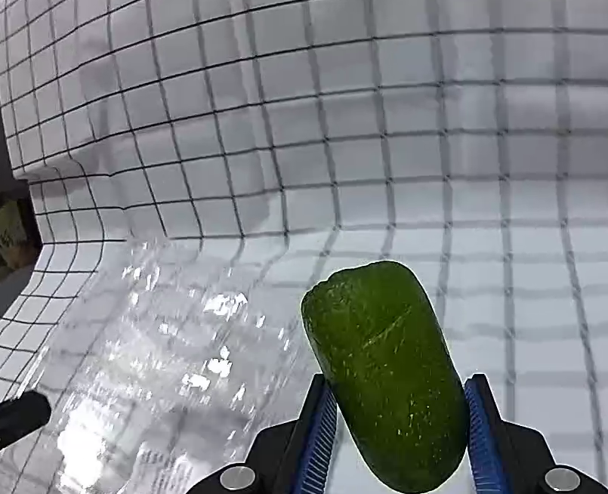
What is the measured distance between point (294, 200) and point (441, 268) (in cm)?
14.6

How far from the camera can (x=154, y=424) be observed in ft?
0.887

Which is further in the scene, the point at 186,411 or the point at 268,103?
the point at 268,103

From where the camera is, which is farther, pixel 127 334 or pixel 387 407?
pixel 127 334

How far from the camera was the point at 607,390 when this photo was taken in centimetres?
20.6

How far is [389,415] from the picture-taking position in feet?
0.357

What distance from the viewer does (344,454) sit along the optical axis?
23.0 cm

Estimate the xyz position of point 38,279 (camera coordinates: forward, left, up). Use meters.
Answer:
(0.521, 0.339, -0.035)

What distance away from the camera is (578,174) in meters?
0.318

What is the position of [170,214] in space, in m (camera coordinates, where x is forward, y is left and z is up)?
(0.454, 0.135, 0.033)

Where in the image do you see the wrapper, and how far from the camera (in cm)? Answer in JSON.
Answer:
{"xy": [144, 365], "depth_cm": 32.1}

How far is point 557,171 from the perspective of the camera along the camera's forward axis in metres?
0.324

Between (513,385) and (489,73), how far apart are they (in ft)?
0.730

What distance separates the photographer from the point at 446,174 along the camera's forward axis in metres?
0.361

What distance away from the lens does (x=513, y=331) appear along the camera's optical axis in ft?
0.867

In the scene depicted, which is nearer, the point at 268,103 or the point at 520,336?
the point at 520,336

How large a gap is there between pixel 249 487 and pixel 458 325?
9.24 inches

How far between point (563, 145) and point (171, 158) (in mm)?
339
